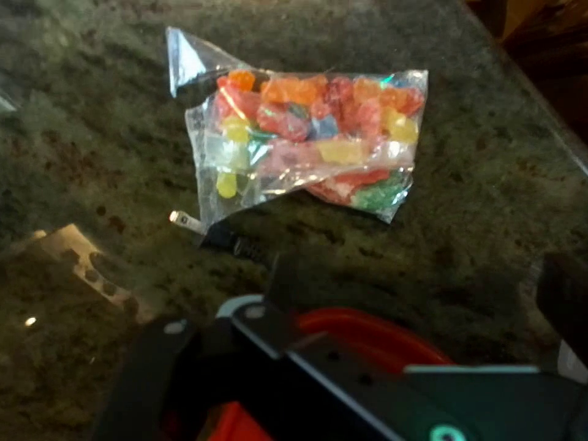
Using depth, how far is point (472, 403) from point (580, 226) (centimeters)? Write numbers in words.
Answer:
Twenty-three centimetres.
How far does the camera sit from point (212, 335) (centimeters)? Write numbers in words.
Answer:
Twelve centimetres.
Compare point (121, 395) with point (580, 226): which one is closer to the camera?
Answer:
Point (121, 395).
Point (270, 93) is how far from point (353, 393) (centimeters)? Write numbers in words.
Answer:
Eighteen centimetres.
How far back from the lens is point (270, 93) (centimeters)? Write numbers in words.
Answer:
Twenty-three centimetres.
